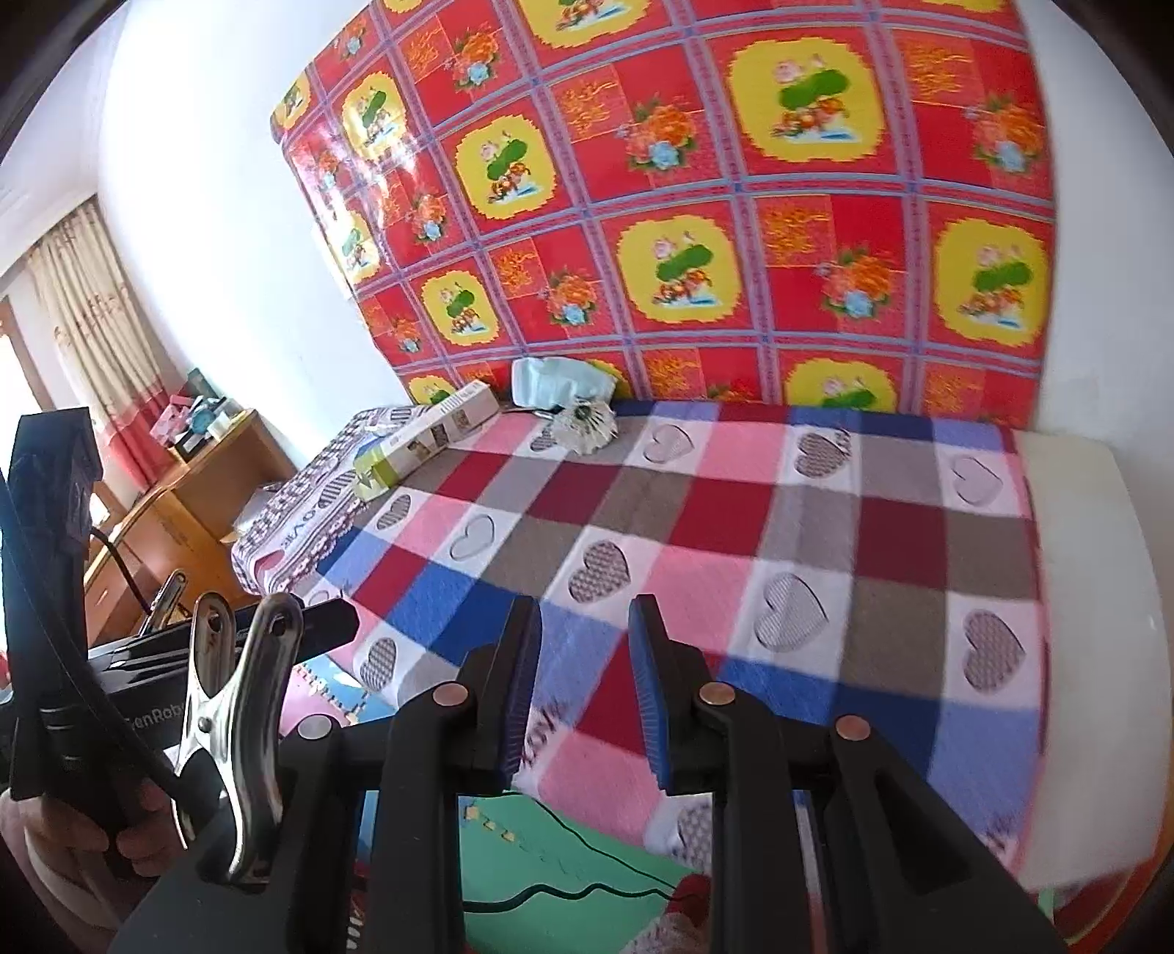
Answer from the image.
1. Would a 30 mm slot accommodate the white shuttlecock at (585, 428) widthwise?
A: Yes
B: No
B
2. Where along the depth axis is the white shuttlecock at (585, 428), counting from the camera?
A: 253 mm
B: 465 mm
C: 1569 mm
D: 854 mm
B
3. The light blue face mask at (544, 382) is how far from the camera?
A: 505 mm
B: 1061 mm
A
